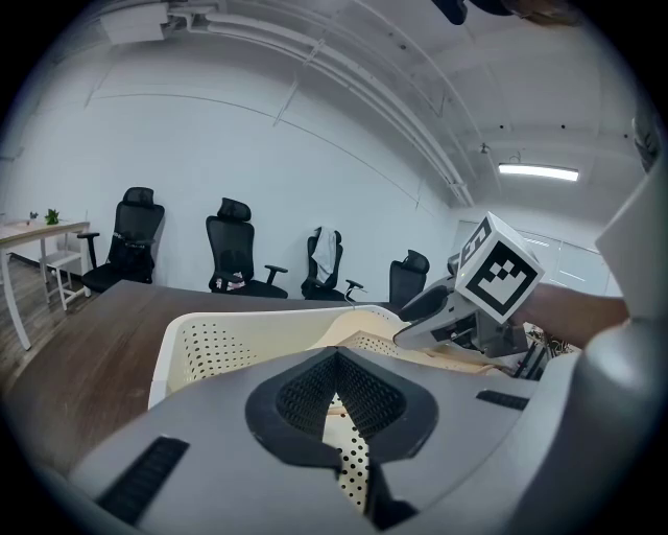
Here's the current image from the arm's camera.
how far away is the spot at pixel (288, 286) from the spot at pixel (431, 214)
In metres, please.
2.999 metres

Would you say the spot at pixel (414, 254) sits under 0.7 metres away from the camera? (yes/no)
no

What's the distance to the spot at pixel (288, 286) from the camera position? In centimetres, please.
182.7 centimetres

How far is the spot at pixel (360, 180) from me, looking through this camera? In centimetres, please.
188.1 centimetres

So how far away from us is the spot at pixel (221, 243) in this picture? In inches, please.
45.3 inches

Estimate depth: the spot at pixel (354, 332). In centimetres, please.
24.0 centimetres

